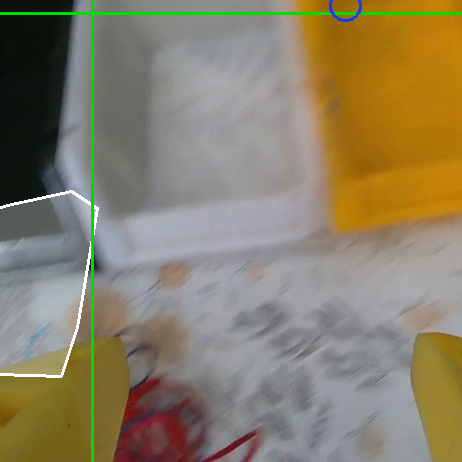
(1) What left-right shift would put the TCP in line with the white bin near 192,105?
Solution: Left: 0.048 metres.
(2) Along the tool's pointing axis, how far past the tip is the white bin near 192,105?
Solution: 0.229 metres.
